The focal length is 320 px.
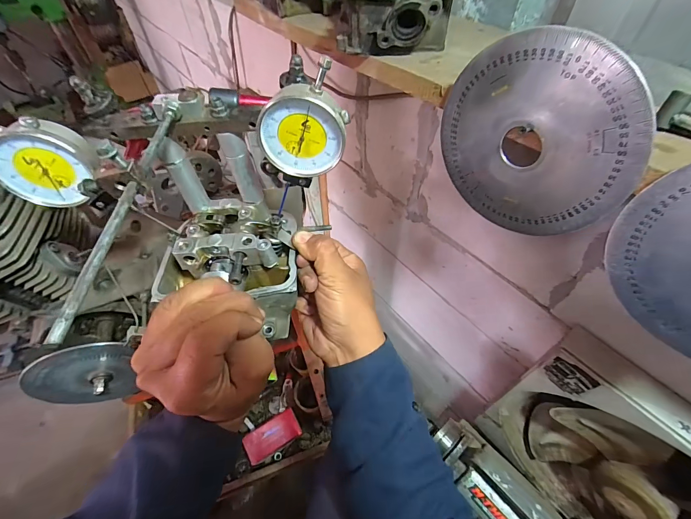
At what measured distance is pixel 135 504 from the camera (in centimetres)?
22.3

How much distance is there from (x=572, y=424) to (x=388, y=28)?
0.581 metres

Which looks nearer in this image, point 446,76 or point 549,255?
point 446,76

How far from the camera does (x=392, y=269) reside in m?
0.744

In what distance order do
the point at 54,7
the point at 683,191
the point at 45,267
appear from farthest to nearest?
the point at 54,7, the point at 45,267, the point at 683,191

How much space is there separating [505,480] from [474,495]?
59mm

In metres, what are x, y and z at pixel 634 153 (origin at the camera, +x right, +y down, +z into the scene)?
(0.192, -0.070, 0.210)

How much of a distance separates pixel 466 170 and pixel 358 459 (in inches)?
11.70

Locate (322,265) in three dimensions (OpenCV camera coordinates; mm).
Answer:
(-19, 5, 267)

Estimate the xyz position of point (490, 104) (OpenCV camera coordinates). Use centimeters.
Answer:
(12.4, -13.3, 27.2)

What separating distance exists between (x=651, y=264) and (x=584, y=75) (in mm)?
143

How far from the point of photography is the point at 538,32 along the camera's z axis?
0.220 m

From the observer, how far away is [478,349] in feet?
2.075

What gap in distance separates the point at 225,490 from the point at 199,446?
0.577m

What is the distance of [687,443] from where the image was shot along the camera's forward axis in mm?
326

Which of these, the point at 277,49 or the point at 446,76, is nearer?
the point at 446,76

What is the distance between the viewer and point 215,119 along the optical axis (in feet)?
0.715

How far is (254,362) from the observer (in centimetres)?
21.5

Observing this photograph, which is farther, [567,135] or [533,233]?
[533,233]

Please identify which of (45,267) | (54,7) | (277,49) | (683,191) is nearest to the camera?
(683,191)

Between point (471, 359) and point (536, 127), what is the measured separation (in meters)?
0.535

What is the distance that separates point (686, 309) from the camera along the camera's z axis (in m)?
0.229

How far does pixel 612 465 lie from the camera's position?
46.1cm
